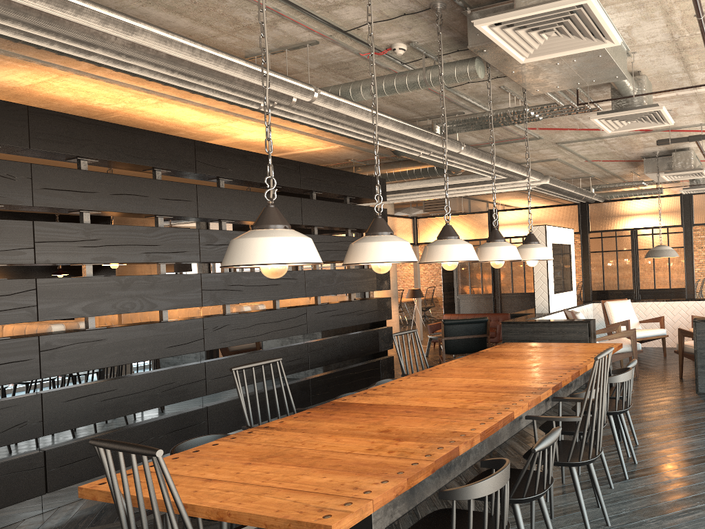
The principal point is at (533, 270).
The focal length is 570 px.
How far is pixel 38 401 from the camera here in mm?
3822

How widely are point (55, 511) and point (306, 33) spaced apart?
11.9 ft

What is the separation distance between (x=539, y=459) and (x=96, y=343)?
3590 millimetres

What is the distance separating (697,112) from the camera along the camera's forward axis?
623cm

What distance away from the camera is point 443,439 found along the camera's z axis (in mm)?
2443

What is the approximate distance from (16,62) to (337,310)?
11.4ft

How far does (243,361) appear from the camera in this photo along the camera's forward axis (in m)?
5.34

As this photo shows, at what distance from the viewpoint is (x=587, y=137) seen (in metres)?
7.19

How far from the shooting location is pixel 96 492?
2.03m

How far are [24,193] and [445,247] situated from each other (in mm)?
2940

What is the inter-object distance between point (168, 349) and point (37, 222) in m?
1.32

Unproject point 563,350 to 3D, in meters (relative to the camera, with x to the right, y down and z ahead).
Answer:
(0.25, 0.68, 4.85)

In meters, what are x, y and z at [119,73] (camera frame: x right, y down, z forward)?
(-3.11, -1.47, 4.29)

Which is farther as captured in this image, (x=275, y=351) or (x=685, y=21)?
(x=275, y=351)

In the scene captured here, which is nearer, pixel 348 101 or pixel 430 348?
pixel 348 101

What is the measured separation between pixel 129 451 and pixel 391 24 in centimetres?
290

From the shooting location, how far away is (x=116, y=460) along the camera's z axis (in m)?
4.26

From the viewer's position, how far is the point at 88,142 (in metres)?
4.17

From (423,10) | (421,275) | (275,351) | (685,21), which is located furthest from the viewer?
(421,275)

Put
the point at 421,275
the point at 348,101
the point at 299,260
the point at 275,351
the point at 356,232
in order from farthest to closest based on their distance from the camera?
the point at 421,275
the point at 356,232
the point at 275,351
the point at 348,101
the point at 299,260

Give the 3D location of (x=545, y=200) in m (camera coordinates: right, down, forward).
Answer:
(0.27, -1.69, 13.90)

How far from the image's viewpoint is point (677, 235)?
11.6 m
